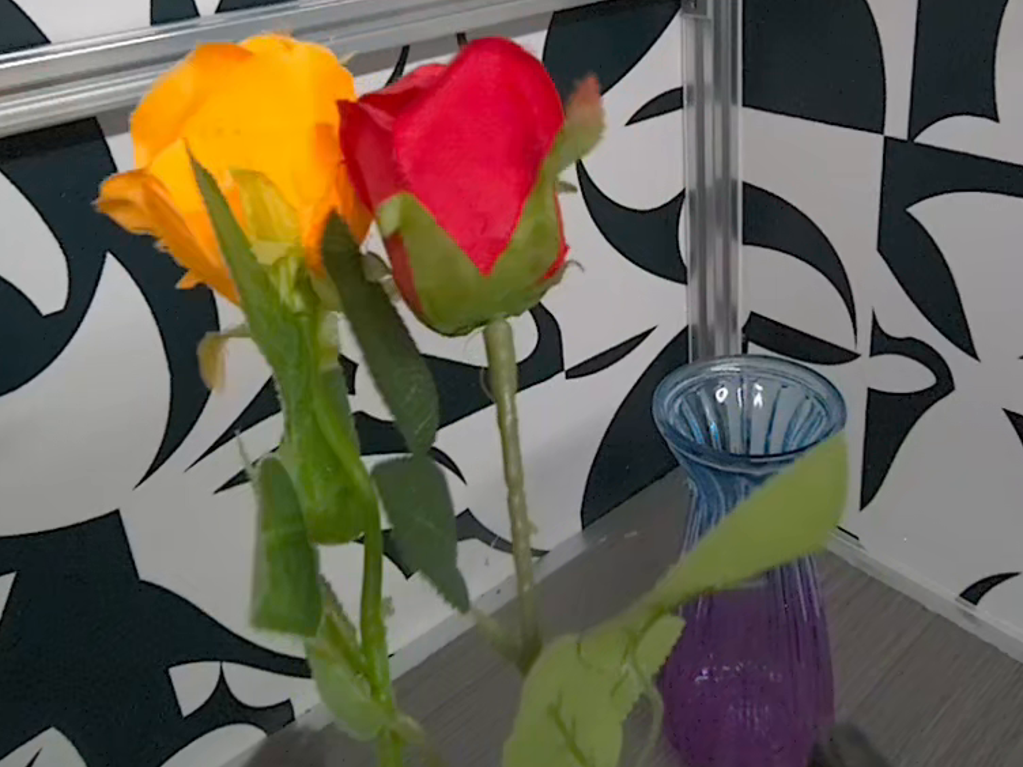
Q: Is the red rose small enough across to fit a 3.1 centimeters opening?
A. Yes
B. No
A: B
